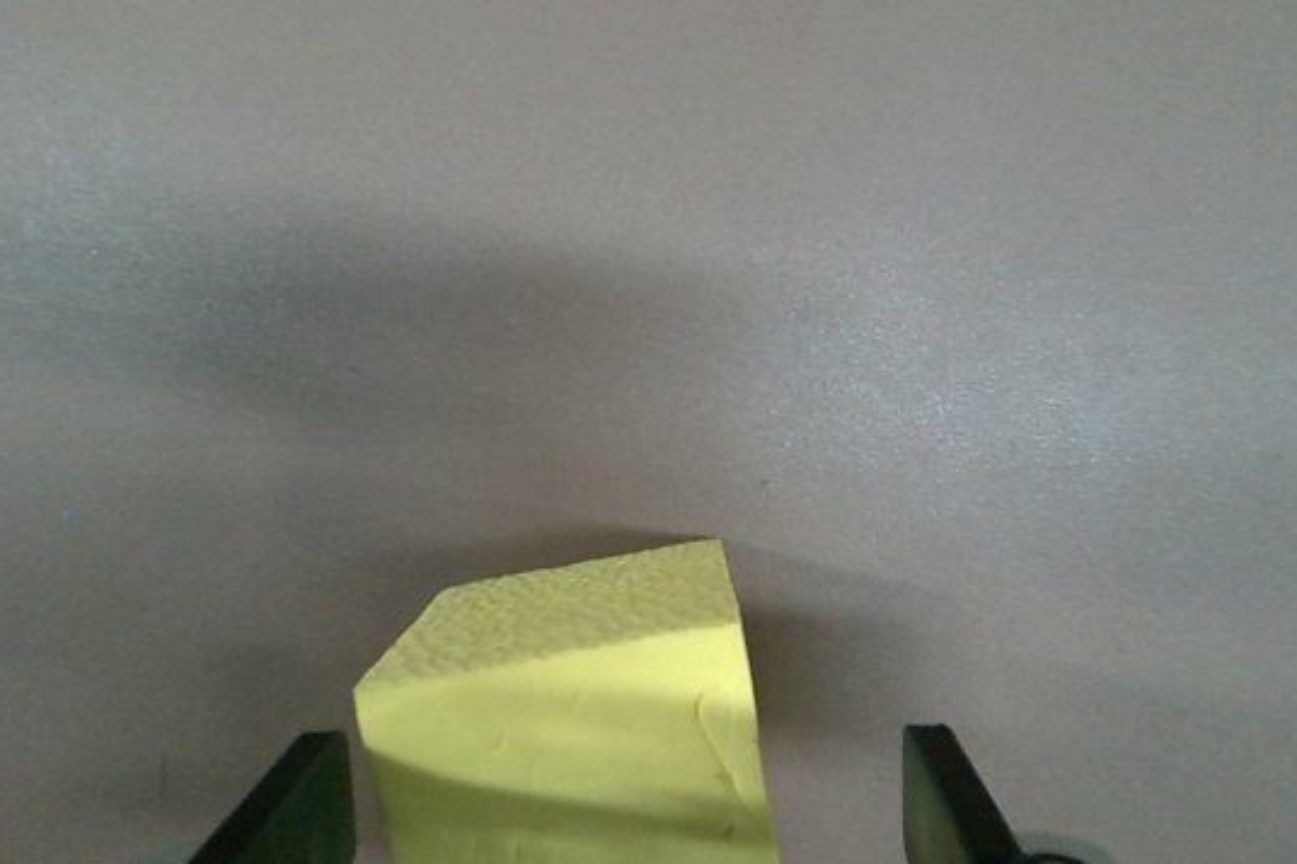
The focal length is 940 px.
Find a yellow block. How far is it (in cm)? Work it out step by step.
Location: (557, 722)
Opposite edges: (384, 823), (758, 755)
Span in the image = sqrt((758 - 384)^2 + (823 - 755)^2) = 380 px
Actual span ≈ 5.7 cm
Depth = focal length * actual span / span in the image = 940 * 5.7 / 380 = 14.1 cm
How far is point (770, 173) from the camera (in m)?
0.196
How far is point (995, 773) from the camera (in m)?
0.203
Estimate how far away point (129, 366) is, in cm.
19.6
